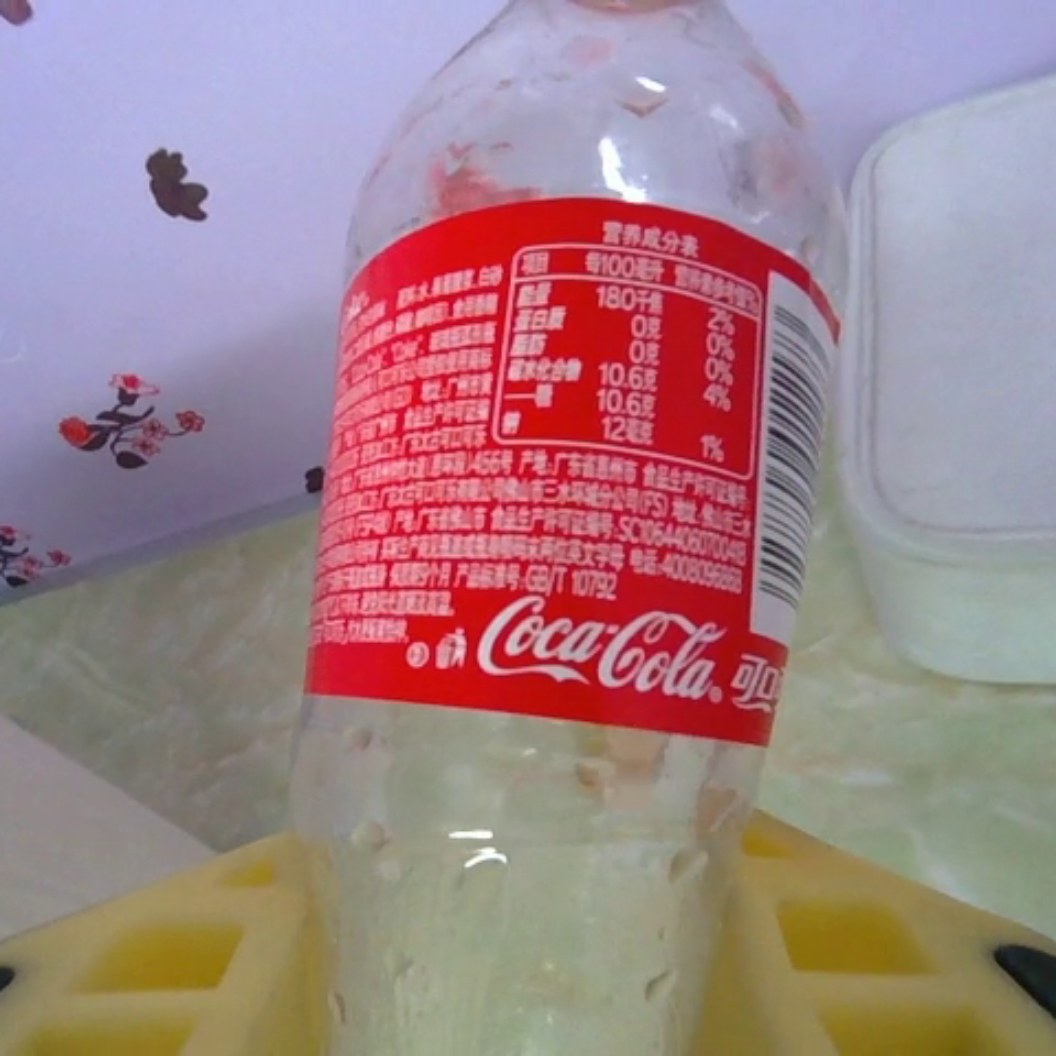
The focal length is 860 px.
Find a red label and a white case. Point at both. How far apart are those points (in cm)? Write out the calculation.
Red label: pixel (566, 533), depth ~ 6.8 cm
White case: pixel (1010, 372), depth ~ 29.9 cm
Difference in the image plane ~ 18.8 cm
Depth difference = 29.9 - 6.8 = 23.1 cm
Distance = sqrt(difference in the image plane**2 + depth difference**2) = sqrt(18.8**2 + 23.1**2) = 29.8 cm
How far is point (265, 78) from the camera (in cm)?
42.1
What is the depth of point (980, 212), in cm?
35.2
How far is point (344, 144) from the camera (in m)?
0.443
